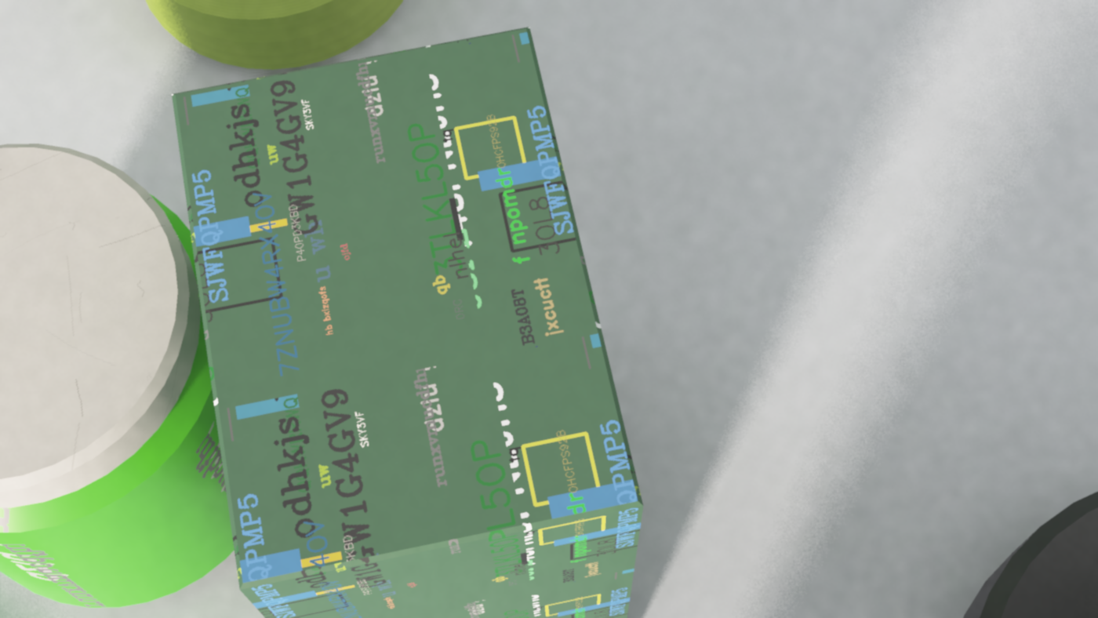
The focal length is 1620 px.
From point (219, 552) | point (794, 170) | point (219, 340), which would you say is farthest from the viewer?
point (794, 170)

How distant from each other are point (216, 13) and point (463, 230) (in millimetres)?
191

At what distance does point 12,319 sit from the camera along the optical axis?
337 mm

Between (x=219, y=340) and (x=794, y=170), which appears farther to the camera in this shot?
(x=794, y=170)

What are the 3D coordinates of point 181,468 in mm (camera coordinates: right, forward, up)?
(-81, 355, -35)

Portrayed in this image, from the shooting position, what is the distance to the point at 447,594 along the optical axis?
0.980 feet

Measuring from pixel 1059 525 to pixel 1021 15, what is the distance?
16.8cm

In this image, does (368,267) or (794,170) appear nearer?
(368,267)

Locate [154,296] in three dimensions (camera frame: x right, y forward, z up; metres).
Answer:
(-0.083, 0.338, 0.003)

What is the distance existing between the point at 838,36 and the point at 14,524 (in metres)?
0.273

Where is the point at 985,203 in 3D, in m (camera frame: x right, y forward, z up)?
(0.123, 0.457, 0.030)

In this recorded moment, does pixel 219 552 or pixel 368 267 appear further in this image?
pixel 219 552

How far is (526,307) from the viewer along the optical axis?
0.281m

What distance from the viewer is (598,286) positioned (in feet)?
1.476

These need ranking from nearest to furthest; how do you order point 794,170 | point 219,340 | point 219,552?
point 219,340, point 219,552, point 794,170

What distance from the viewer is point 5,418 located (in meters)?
0.329

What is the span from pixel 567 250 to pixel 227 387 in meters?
0.064

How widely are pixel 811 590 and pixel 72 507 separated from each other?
18.7cm

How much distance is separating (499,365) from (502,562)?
0.117ft

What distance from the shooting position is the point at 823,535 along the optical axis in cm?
42.2

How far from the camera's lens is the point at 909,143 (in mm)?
465

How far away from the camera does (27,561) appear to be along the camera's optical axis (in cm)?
36.4

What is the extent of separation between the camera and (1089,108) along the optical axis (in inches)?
18.44
